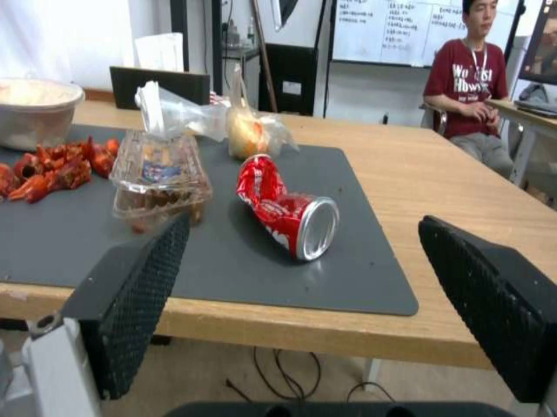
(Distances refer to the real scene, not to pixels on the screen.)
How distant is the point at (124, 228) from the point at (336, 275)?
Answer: Close to 22.2 centimeters.
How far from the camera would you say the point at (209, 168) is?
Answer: The camera is 44.3 centimeters from the point at (209, 168).
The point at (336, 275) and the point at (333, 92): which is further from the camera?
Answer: It's the point at (333, 92).
